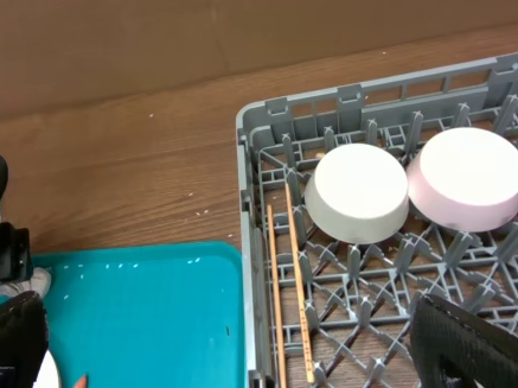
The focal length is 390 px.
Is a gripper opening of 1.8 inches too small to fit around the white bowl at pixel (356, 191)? yes
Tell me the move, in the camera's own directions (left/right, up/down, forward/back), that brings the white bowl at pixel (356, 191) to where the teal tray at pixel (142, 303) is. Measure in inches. left by 9.8, down by 5.9 and forward by 3.6
